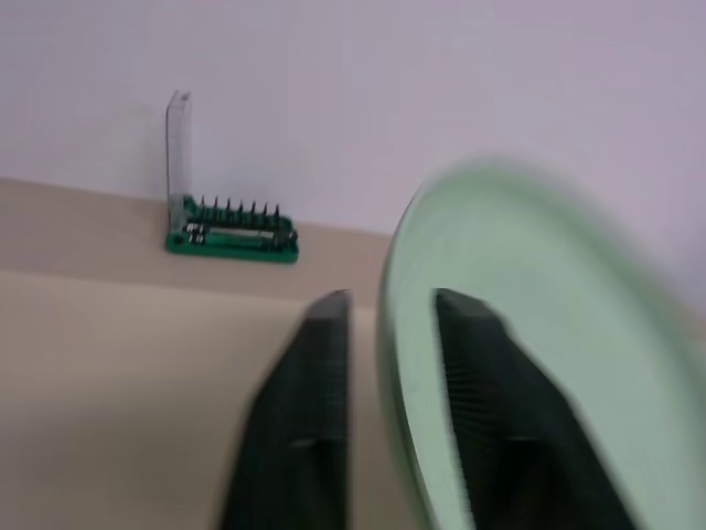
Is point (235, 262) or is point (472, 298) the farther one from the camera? point (235, 262)
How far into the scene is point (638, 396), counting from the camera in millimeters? 189
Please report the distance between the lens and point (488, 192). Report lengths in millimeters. 182
